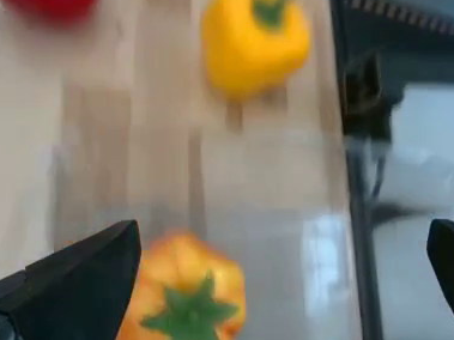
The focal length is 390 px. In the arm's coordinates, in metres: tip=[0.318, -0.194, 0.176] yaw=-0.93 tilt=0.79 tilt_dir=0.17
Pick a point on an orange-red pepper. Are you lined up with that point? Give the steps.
Orange-red pepper: at (180, 317)
Where the gripper would land if it went straight down: (179, 273)
Offset right in the image ≈ 0.002 m
Offset up in the image ≈ -0.023 m
Image right, in the arm's axes = (cos(yaw), sin(yaw)) = (cos(-0.93), sin(-0.93)) = (0.598, -0.802)
Image up, in the arm's axes = (-sin(yaw), cos(yaw)) = (0.802, 0.598)
Move = offset right × image right + offset up × image up = 0.002 × (0.598, -0.802) + (-0.023) × (0.802, 0.598) = (-0.017, -0.015) m
Target = tip + move = (0.318, -0.194) + (-0.017, -0.015) = (0.301, -0.209) m
Length of the move = √((-0.017)² + (-0.015)²) = 0.023 m
Lined up (within 0.02 m)? 0.023 ≥ 0.02, so no
